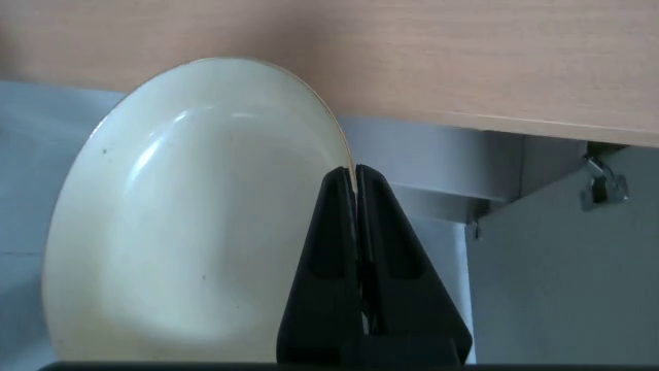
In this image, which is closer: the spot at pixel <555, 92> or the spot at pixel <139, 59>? the spot at pixel <555, 92>
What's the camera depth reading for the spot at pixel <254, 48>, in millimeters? 229 millimeters
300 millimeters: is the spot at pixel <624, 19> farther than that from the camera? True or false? false
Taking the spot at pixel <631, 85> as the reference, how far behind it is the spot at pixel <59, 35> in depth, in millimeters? 96 millimeters
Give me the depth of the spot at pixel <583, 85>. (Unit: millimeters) 180 millimeters
